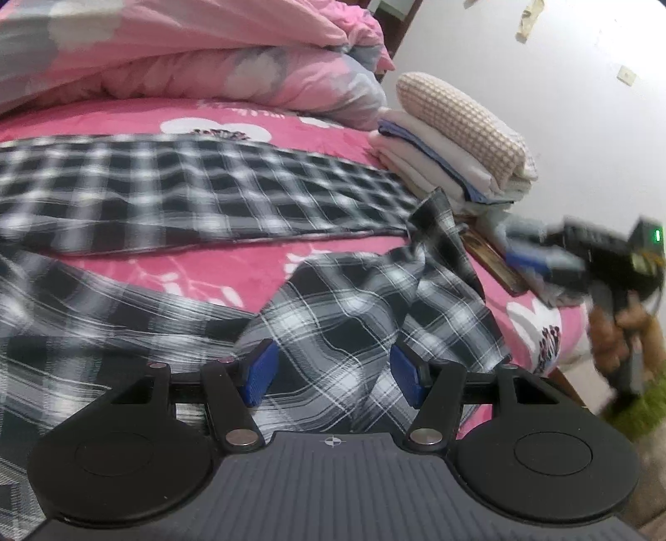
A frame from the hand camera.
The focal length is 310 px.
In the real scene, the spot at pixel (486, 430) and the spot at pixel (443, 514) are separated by three centimetres, point to point.
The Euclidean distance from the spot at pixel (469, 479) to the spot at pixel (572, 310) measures sixty-one centimetres.
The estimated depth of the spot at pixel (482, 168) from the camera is forty-six centimetres.
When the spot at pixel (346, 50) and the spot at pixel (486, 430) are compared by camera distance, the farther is the spot at pixel (346, 50).
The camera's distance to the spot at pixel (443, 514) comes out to four centimetres.
